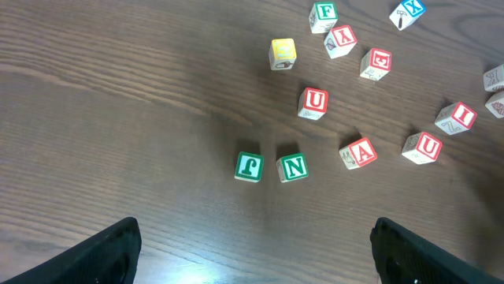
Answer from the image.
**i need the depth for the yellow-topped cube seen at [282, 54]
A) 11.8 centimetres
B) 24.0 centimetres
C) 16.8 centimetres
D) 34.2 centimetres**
D

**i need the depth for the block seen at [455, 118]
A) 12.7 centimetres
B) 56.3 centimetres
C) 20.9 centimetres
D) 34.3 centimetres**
D

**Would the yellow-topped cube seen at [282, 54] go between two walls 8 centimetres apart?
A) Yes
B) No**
A

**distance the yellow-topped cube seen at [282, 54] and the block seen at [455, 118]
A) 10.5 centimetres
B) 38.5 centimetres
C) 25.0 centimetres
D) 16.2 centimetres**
C

